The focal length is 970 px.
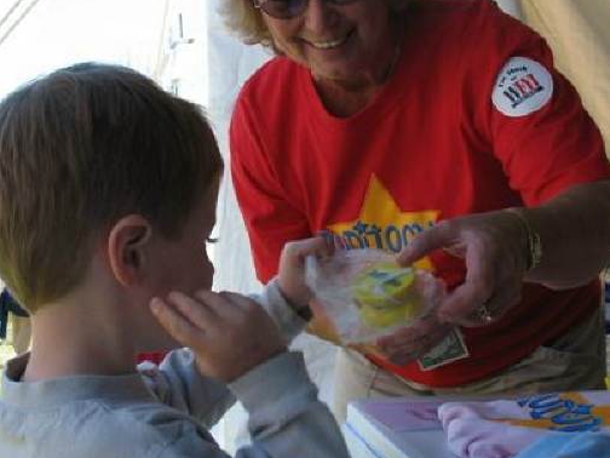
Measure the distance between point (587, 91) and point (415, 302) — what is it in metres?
1.97

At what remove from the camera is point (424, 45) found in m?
1.66

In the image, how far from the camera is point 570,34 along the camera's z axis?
2.97m

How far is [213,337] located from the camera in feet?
3.01

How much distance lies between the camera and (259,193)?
1796 mm

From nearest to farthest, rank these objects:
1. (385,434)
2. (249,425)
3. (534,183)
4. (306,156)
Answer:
(249,425), (385,434), (534,183), (306,156)

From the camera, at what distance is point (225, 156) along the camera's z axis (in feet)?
8.29

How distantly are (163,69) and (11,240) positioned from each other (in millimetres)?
2390

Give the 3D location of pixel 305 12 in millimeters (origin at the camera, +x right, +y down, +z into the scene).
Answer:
(1, -364, 1614)

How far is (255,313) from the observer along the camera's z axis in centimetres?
94

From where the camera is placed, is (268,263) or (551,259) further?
(268,263)

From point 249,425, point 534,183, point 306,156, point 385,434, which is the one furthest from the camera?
point 306,156

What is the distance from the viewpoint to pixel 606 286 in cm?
156

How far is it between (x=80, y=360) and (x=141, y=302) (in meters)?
0.08

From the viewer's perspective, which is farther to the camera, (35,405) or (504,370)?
(504,370)

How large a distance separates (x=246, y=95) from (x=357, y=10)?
1.07 ft

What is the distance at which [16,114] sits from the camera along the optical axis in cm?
99

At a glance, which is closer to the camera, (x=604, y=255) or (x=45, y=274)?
(x=45, y=274)

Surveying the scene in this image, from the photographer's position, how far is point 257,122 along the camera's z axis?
1796mm

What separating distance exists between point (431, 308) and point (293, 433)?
0.42 metres

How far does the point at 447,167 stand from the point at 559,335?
0.35 metres

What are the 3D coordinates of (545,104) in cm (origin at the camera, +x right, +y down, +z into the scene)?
(36, -19, 145)

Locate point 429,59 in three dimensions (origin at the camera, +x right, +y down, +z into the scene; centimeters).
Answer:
(21, -29, 164)
